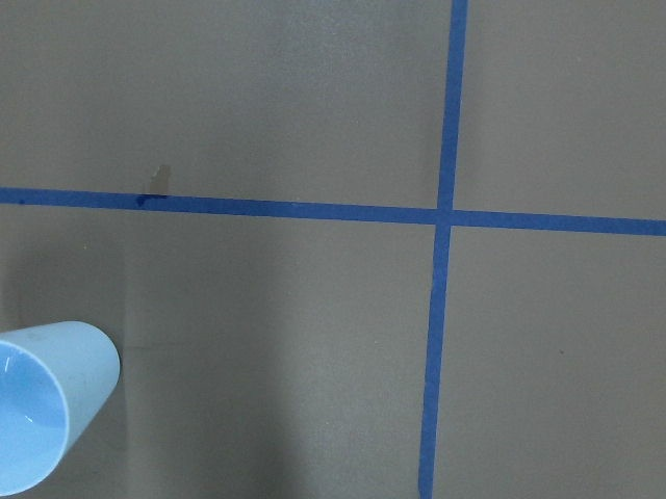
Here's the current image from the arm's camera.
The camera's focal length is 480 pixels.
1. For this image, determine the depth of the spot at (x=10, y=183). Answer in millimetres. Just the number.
297
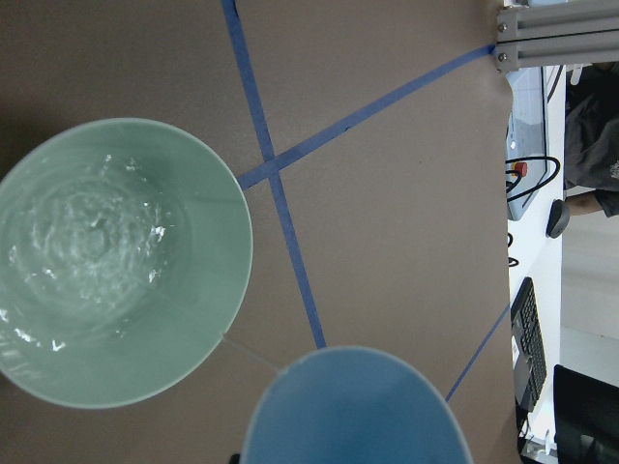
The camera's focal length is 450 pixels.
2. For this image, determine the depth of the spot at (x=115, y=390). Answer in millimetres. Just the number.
191
